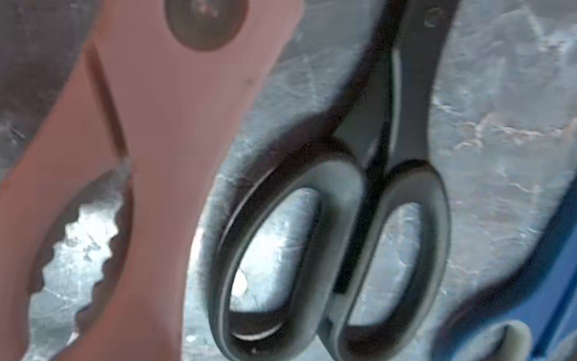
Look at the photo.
The surface at (237, 190) and the surface at (95, 326): distance? No need to be exact. Use a full sentence.
A straight line from the surface at (237, 190) to the surface at (95, 326) would be 62 millimeters long.

The surface at (354, 53) and the surface at (386, 273): distance? No need to be exact. Use a full sentence.
A straight line from the surface at (354, 53) to the surface at (386, 273) would be 68 millimeters long.

The surface at (36, 325) and the surface at (556, 33): distance? No need to be exact. Use a full sentence.
A straight line from the surface at (36, 325) to the surface at (556, 33) would be 162 millimeters long.

ok so the surface at (95, 326) and the surface at (354, 53), which one is further away from the camera in this shot
Use a full sentence.
Of the surface at (95, 326) and the surface at (354, 53), the more remote from the camera is the surface at (354, 53).

In this image, is the surface at (319, 238) over 72 millimeters away from the camera?
Yep.

